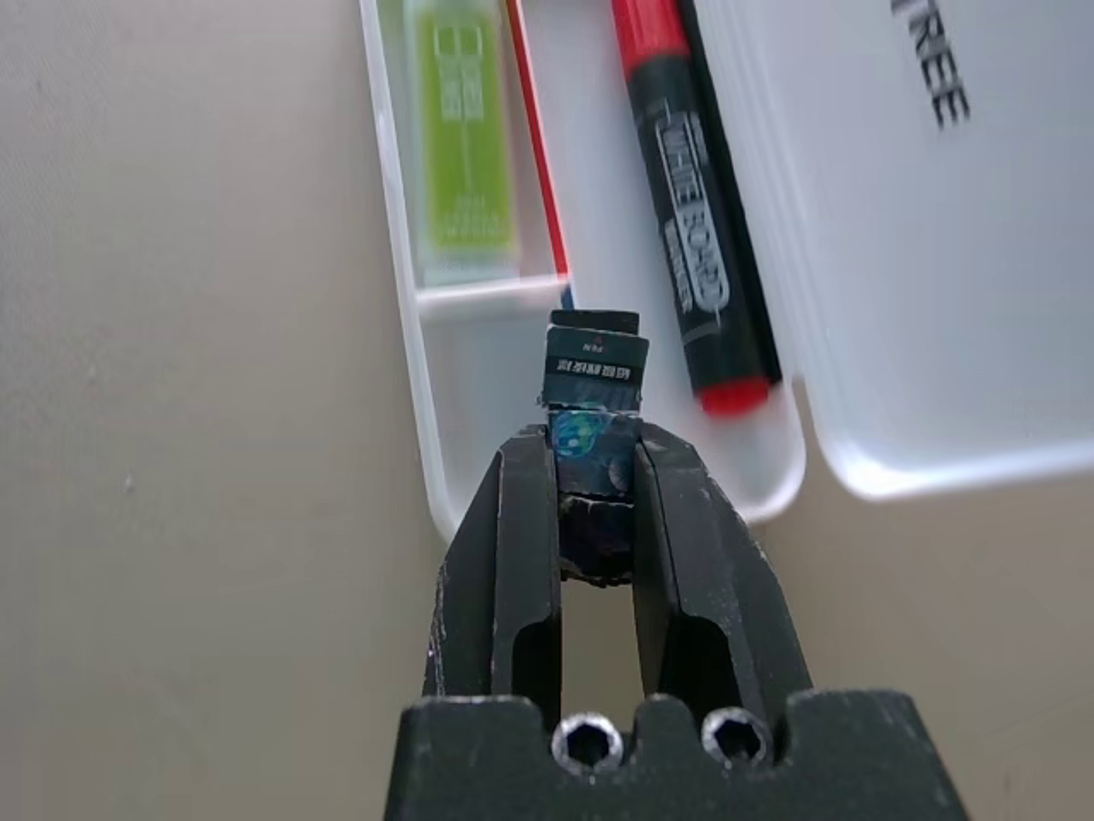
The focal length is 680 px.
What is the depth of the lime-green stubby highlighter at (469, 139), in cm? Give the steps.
True size ~ 2.3 cm
Opposite edges: (415, 143), (508, 137)
Size in the image = sqrt((508 - 415)**2 + (143 - 137)**2) = 93 px
Depth = focal length * true size / size in the image = 680 * 2.3 / 93 = 16.8 cm
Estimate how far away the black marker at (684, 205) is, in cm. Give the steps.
True size ~ 1.6 cm
Opposite edges: (656, 212), (721, 197)
Size in the image = sqrt((721 - 656)**2 + (212 - 197)**2) = 67 px
Depth = focal length * true size / size in the image = 680 * 1.6 / 67 = 16.2 cm
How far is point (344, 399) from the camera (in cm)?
16.1
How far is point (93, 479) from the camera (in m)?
0.149
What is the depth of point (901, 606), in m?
0.168
